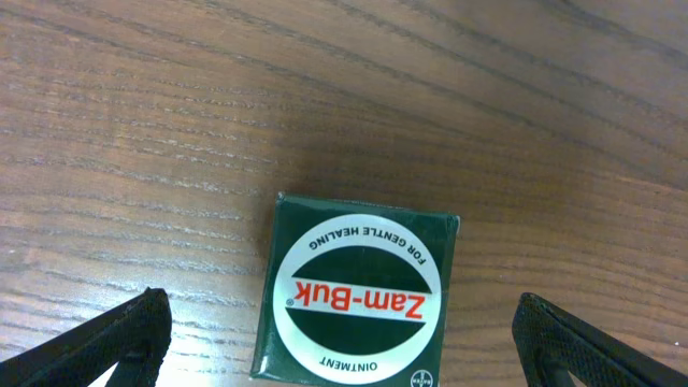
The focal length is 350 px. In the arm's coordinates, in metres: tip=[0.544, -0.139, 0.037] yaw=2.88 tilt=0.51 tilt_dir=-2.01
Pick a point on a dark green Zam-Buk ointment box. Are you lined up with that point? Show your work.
Dark green Zam-Buk ointment box: at (355, 310)
Going straight down, the gripper lands at: (335, 304)
Error right in the image ≈ 0.006 m
Error up in the image ≈ -0.003 m
Image right, in the arm's axes = (cos(yaw), sin(yaw)) = (cos(2.88), sin(2.88)) = (-0.966, 0.259)
Image up, in the arm's axes = (-sin(yaw), cos(yaw)) = (-0.259, -0.966)
Move = error right · image right + error up · image up = 0.006 · (-0.966, 0.259) + (-0.003) · (-0.259, -0.966) = (-0.005, 0.004) m
Target = tip + move = (0.544, -0.139) + (-0.005, 0.004) = (0.539, -0.135) m
Length of the move = √((-0.005)² + 0.004²) = 0.006 m
Lined up (within 0.02 m)? 0.006 < 0.02, so yes
